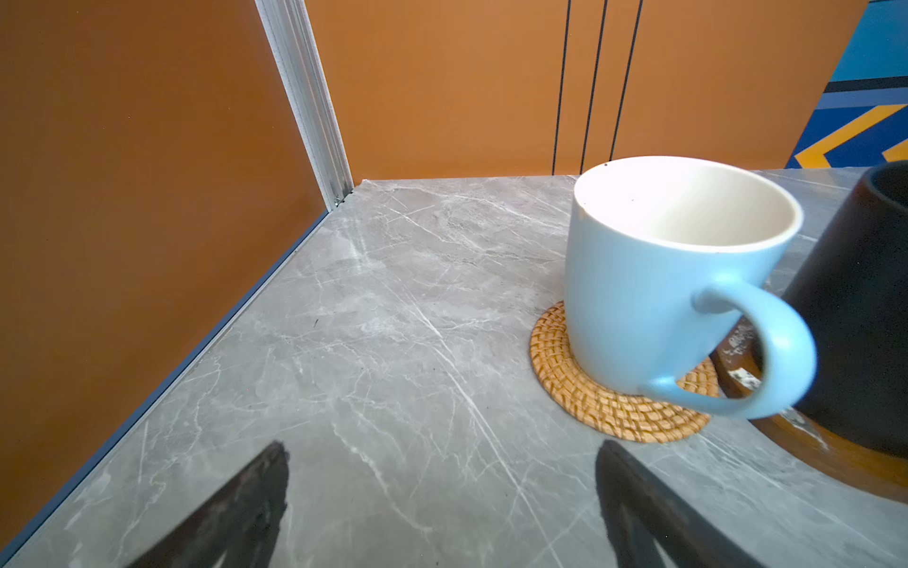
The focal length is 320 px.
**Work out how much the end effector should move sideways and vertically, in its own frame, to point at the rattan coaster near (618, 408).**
10.1 centimetres to the right, then 5.4 centimetres down

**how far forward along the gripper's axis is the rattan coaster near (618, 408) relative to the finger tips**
6.7 centimetres

